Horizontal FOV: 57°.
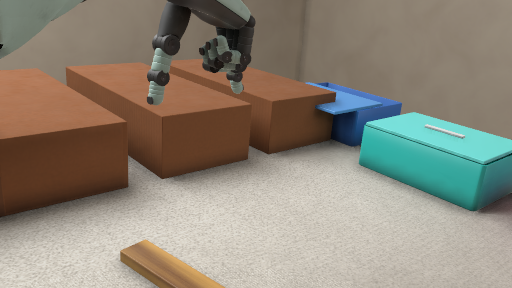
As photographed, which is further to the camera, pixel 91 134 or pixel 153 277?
pixel 91 134

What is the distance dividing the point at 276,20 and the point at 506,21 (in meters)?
1.551

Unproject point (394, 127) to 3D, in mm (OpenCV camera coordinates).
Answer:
(301, -36, 1020)

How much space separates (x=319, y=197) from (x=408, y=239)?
7.48 inches

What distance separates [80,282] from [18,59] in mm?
2174

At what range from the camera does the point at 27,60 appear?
96.97 inches

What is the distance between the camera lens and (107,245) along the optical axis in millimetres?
693

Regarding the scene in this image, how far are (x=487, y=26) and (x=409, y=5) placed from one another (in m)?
0.520

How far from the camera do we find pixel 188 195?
2.850 ft

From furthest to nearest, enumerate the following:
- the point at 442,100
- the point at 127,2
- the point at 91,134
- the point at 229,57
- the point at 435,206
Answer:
1. the point at 442,100
2. the point at 127,2
3. the point at 435,206
4. the point at 91,134
5. the point at 229,57

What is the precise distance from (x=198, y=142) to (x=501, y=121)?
7.442ft

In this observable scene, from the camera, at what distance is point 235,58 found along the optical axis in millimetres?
479

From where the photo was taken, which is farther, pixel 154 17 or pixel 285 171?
pixel 154 17

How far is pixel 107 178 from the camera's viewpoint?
848 mm

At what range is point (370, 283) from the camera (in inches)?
25.64

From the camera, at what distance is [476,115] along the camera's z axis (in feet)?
9.031

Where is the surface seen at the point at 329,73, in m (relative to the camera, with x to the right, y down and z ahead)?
(0.558, -0.536, 3.561)

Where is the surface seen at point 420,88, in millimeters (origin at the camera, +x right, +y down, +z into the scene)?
(1053, -355, 3001)

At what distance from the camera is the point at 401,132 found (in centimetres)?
98.8

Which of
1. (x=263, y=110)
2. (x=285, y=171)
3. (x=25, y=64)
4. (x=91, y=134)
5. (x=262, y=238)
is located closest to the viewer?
(x=262, y=238)

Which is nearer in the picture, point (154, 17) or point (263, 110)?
point (263, 110)

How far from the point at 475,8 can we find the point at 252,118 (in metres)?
2.104

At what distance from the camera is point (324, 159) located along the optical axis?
1.099m
